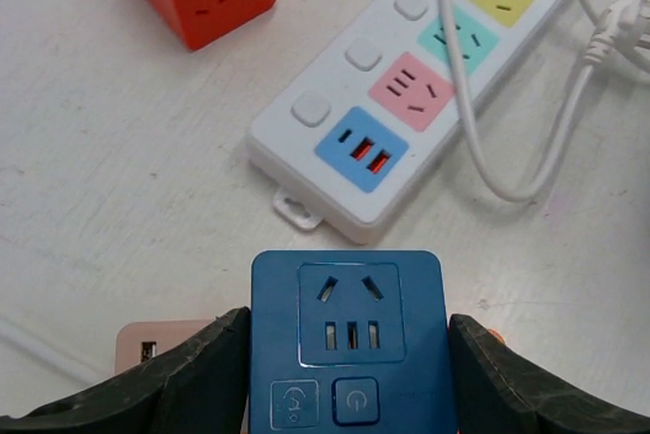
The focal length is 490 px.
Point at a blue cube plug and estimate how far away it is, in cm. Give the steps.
Position in the image: (350, 355)
Opposite edges: (251, 353), (448, 349)
Size in the image = √((448 - 251)² + (353 - 349)²) = 197 px
Actual size ≈ 5.7 cm
Depth = focal length × actual size / size in the image = 490 × 5.7 / 197 = 14.2 cm
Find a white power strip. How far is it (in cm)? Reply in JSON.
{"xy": [347, 139], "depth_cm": 23.0}
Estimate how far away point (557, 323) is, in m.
0.256
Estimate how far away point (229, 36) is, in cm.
26.9
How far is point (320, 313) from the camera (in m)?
0.143
